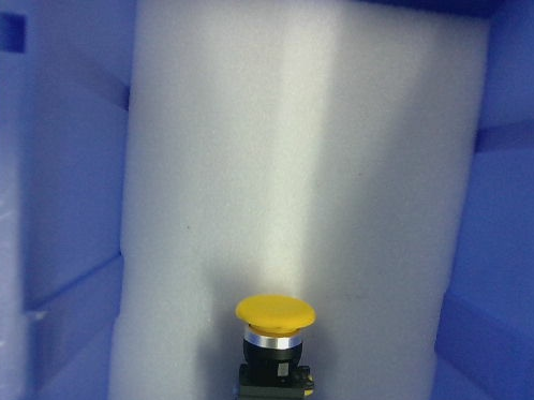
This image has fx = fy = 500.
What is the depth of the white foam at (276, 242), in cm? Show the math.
Real size ≈ 17.2 cm
Edges: (122, 230), (450, 257)
Size in the image = √((450 - 122)² + (257 - 230)²) = 329 px
Distance = focal length · real size / size in the image = 500 · 17.2 / 329 = 26.1 cm
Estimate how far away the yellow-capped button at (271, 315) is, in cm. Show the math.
Real size ≈ 3.9 cm
Edges: (237, 315), (315, 315)
Size in the image = 315 - 237 = 78 px
Distance = focal length · real size / size in the image = 500 · 3.9 / 78 = 25.0 cm
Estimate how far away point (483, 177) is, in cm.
24.2
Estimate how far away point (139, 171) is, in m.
0.253
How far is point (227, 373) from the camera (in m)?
0.273
